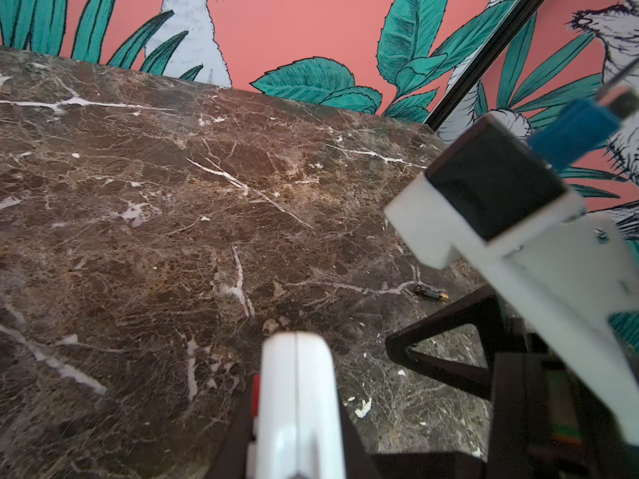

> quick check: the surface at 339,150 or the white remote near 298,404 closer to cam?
white remote near 298,404
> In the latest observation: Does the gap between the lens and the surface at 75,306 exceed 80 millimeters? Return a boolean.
True
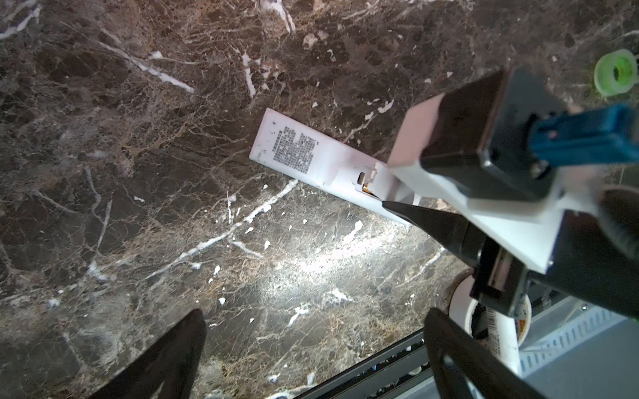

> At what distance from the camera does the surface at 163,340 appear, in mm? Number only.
74
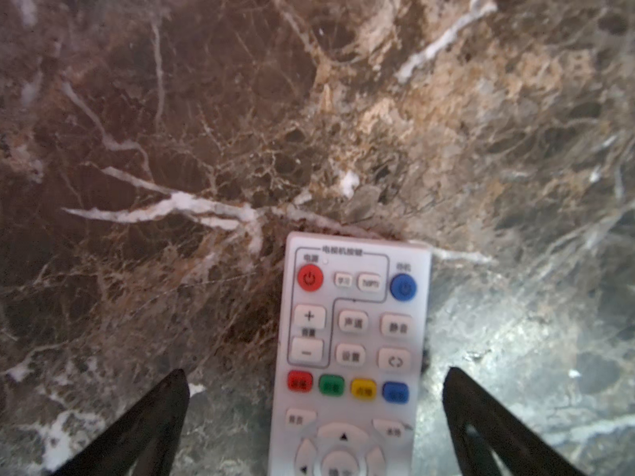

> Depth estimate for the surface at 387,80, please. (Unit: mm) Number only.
99
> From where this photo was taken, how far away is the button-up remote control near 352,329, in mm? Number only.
90
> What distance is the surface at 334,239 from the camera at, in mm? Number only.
91
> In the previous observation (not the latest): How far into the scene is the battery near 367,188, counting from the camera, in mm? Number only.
201
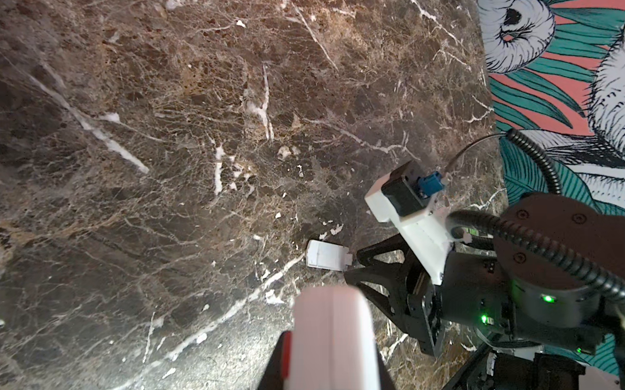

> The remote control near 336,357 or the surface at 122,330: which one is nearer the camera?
remote control near 336,357
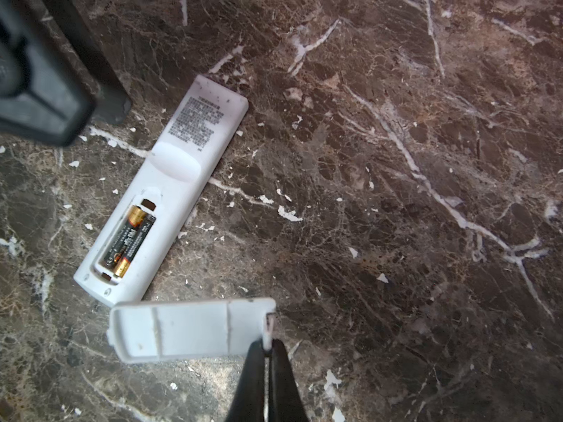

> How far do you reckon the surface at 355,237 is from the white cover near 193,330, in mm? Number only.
142
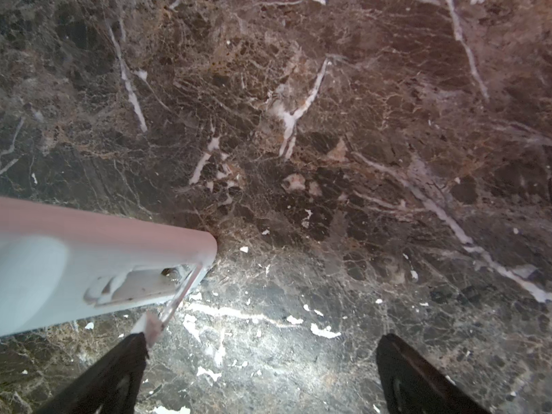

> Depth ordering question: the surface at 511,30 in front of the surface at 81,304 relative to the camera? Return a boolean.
False
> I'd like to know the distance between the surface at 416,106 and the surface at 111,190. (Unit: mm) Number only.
234
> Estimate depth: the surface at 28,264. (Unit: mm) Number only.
67
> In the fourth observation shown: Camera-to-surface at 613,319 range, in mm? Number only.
173
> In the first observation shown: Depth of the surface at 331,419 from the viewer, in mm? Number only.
68
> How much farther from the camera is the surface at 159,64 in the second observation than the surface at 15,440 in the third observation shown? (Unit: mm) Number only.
91
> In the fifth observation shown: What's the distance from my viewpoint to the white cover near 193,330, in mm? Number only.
88
